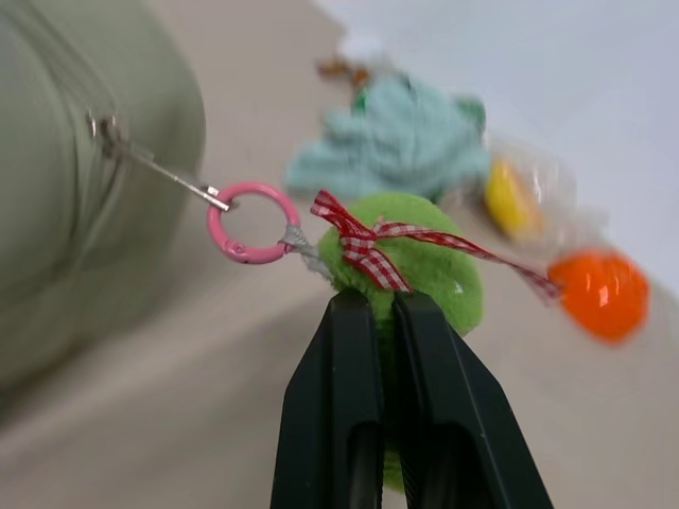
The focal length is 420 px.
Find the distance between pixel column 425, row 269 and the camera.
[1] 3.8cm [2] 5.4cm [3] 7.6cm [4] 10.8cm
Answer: 4
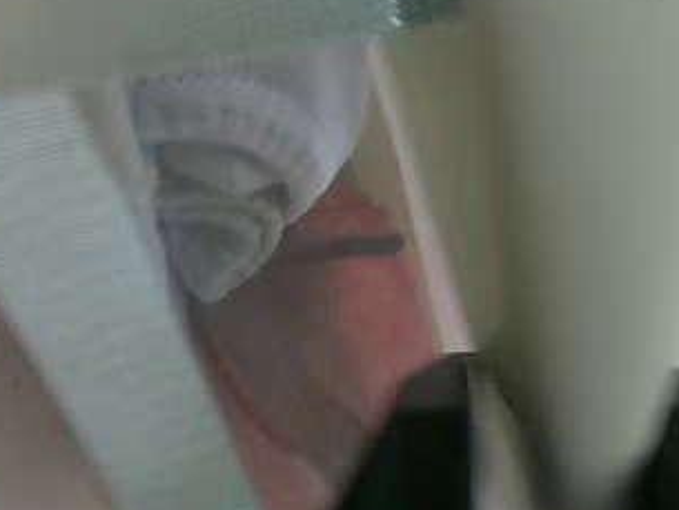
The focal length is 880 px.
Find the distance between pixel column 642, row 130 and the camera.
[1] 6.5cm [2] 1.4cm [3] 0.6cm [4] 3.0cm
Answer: 1
